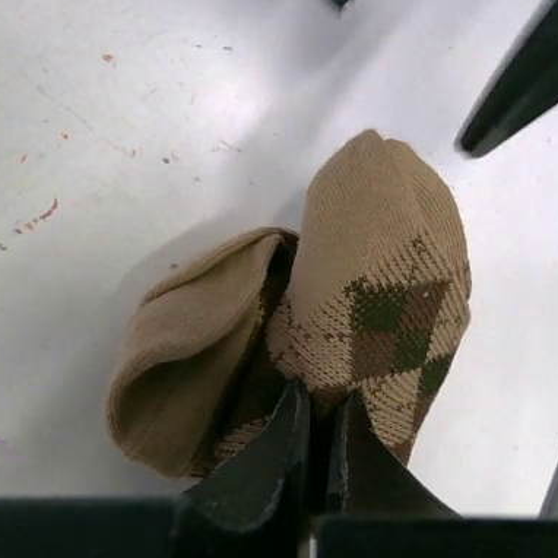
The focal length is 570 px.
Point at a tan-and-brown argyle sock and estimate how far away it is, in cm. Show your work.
Pixel: (370, 311)
Opposite edges: (156, 468), (463, 237)
Apparent span = √((463 − 156)² + (468 − 237)²) = 384 px
Real span ≈ 9.3 cm
Depth = focal length × real span ÷ apparent span = 570 × 9.3 ÷ 384 = 13.8 cm
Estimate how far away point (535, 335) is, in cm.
26.3
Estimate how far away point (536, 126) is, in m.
0.29
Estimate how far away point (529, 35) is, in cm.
10.3
